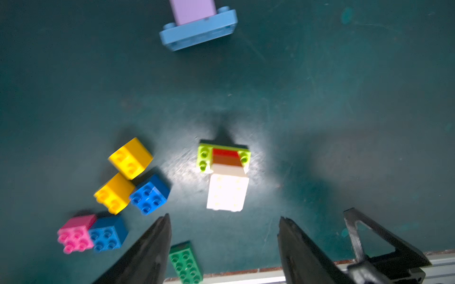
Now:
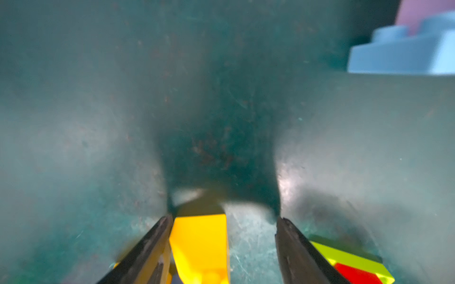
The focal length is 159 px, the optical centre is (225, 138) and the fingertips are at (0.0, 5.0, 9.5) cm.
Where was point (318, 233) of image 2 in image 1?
[206, 138]
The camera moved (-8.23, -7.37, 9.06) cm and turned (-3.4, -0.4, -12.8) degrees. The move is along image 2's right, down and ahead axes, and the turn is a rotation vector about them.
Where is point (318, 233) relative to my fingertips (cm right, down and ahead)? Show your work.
Match in image 1: (206, 138)
Lens distortion: small
With the camera's turn undone = (206, 138) rotated by (3.4, 0.4, 12.8) degrees = (209, 125)
Shift in x = 209 - 318 = -109 px
Pixels from centre = 209 - 225 = -16 px
Depth = (focal length × move right - pixels from centre × move ahead) / shift = (159 × (-8.23) - (-16) × 9.06) / (-109) = (-1308.57 - (-144.96)) / (-109) = -1163.61 / (-109) = 10.7 cm
Right of the camera ≈ 6.3 cm
Down from the camera ≈ 6.0 cm
Offset = (right, down, depth) - fingertips = (6.3, 6.0, 10.7) - (0.0, 5.0, 9.5) = (6.3, 1.0, 1.2) cm
Between the fingers? no
